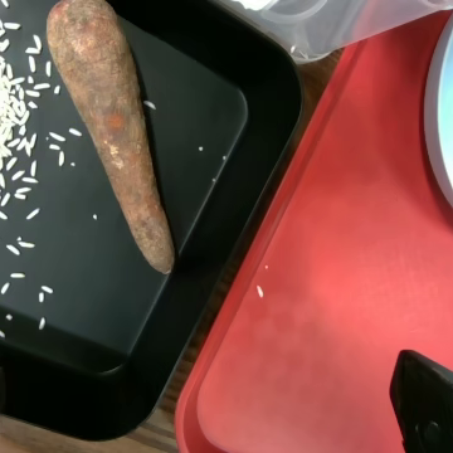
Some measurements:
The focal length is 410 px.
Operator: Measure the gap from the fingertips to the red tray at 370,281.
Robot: Approximately 17.9 cm
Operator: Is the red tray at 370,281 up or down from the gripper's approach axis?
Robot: Down
